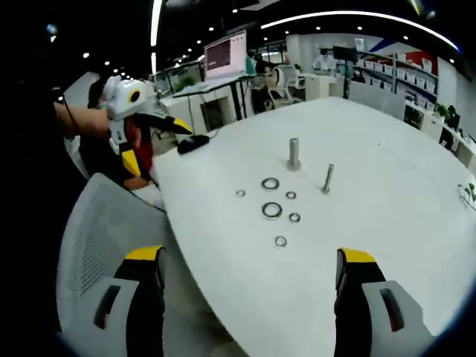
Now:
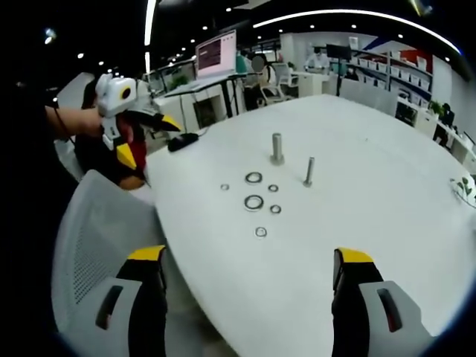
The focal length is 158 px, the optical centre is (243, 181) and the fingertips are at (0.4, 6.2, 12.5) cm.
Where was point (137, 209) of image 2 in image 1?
[146, 213]
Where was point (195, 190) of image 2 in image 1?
[209, 194]
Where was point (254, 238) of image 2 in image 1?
[273, 248]
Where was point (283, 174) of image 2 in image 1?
[300, 180]
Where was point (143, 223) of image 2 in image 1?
[153, 228]
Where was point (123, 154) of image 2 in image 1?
[128, 162]
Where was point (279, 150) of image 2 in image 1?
[296, 155]
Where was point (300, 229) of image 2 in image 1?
[320, 237]
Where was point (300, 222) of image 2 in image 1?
[319, 229]
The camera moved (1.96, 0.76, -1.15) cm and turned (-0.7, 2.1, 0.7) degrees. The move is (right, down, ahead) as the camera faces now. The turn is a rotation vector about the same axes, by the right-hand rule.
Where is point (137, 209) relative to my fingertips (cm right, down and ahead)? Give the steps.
In image 1: (146, 213)
Lens distortion: too large to triangulate
Estimated depth ≈ 27.1 cm
Right of the camera ≈ -22.1 cm
Down from the camera ≈ 5.8 cm
From the fingertips = (right, down, depth) - fingertips = (-22.1, 5.8, 27.1) - (0.4, 6.2, 12.5) = (-22.5, -0.4, 14.6) cm
Between the fingers? no
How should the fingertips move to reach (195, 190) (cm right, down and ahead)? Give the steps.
In image 1: (209, 194)
Lens distortion: small
Without the rotation = (209, 194) rotated by (0.7, -2.1, -0.7) degrees = (203, 193)
Parallax in x = 203 - 195 = 8 px, too small to triangulate
Estimated depth ≈ 30.7 cm
Right of the camera ≈ -9.5 cm
Down from the camera ≈ 1.7 cm
From the fingertips = (right, down, depth) - fingertips = (-9.5, 1.7, 30.7) - (0.4, 6.2, 12.5) = (-9.9, -4.5, 18.2) cm
Between the fingers? no
